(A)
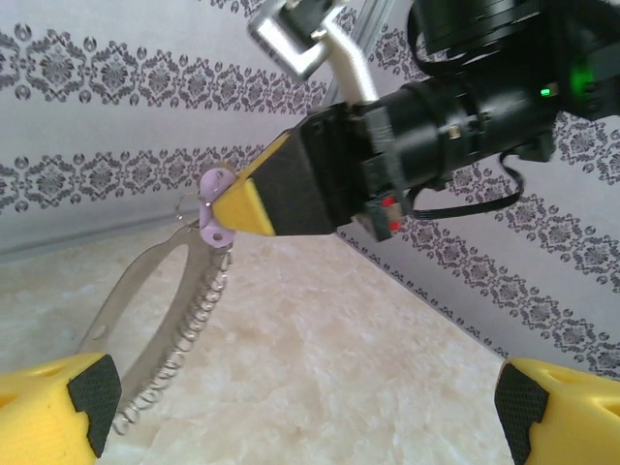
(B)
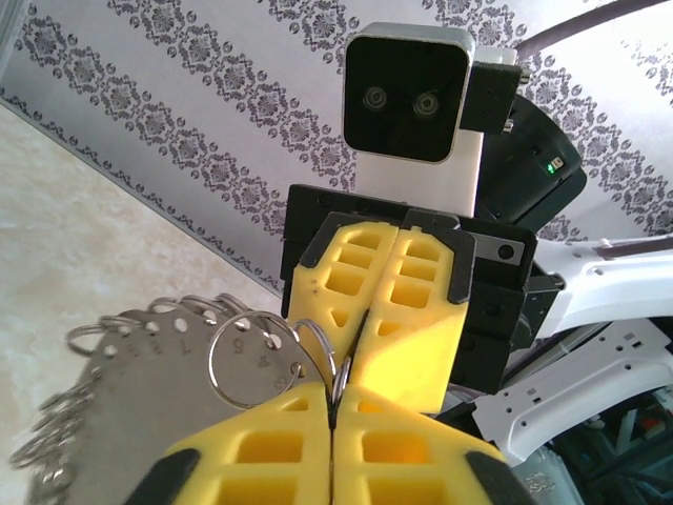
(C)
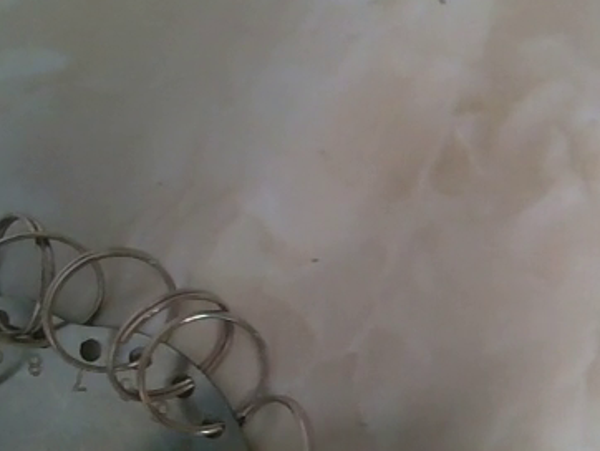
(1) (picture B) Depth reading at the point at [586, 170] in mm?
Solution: The point at [586, 170] sits about 630 mm away.
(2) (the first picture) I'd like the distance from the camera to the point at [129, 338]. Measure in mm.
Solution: Its depth is about 397 mm.
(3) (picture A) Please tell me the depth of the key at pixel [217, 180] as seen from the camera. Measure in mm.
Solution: Its depth is about 223 mm.
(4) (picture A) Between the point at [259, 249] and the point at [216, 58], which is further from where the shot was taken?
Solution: The point at [259, 249] is farther.
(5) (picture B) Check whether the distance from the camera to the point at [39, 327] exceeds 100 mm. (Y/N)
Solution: Y
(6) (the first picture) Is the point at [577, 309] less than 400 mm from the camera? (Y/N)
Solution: N
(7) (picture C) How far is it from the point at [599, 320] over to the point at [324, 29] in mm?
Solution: Approximately 73 mm.
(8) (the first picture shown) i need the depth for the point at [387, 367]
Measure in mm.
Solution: The depth is 511 mm.
